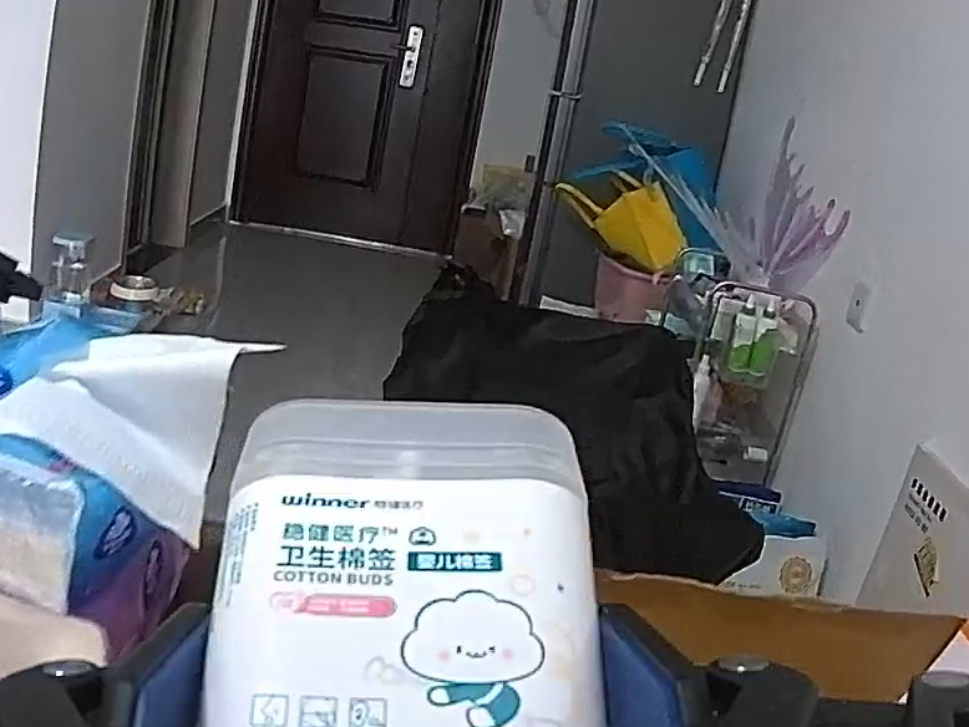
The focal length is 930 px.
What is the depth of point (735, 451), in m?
2.00
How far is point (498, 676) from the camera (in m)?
0.12
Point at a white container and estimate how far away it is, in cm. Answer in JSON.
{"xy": [402, 715], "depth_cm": 11.7}
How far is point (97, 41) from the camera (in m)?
2.67
